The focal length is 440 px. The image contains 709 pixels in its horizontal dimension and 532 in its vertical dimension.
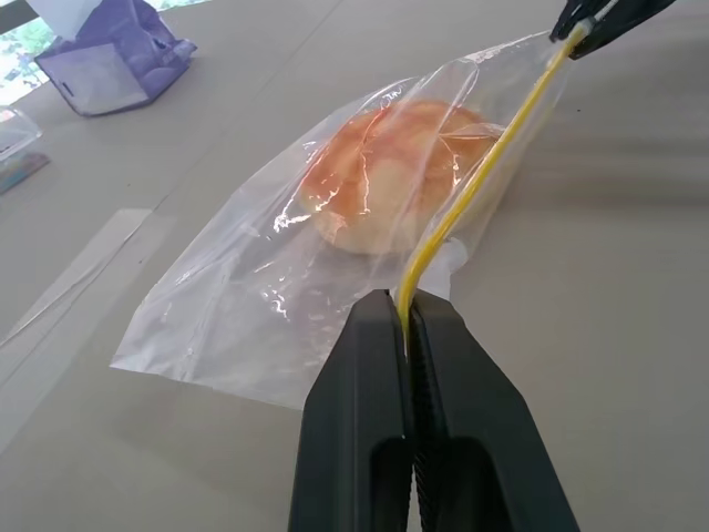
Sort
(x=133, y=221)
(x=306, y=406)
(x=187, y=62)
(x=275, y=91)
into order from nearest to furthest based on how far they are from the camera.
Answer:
(x=306, y=406), (x=133, y=221), (x=275, y=91), (x=187, y=62)

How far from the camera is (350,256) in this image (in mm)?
178

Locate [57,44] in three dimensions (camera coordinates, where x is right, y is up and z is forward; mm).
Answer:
(-267, 203, 387)

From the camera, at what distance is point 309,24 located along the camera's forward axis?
461 mm

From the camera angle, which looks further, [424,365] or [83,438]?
[83,438]

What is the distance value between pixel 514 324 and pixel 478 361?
0.092m

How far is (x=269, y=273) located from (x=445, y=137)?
0.315 ft

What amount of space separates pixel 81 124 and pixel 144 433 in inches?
15.39

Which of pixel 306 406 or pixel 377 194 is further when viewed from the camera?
pixel 377 194

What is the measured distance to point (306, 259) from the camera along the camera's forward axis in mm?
186

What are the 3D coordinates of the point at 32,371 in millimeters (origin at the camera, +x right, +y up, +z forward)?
(-149, -47, 201)

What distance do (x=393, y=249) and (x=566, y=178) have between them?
3.61 inches

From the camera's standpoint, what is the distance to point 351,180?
0.183 metres

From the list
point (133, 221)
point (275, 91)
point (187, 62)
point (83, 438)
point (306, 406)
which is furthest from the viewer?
point (187, 62)

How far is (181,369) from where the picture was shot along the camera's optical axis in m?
0.173

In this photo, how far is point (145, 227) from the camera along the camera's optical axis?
0.262m

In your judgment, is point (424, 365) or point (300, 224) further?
point (300, 224)

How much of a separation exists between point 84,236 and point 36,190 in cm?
12.2

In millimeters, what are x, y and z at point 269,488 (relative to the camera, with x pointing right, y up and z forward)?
(-26, -67, 134)

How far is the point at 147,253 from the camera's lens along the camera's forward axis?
0.794 feet

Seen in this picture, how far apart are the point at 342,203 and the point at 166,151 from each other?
0.214 m

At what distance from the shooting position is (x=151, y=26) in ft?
1.383

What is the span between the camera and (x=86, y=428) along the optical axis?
168mm
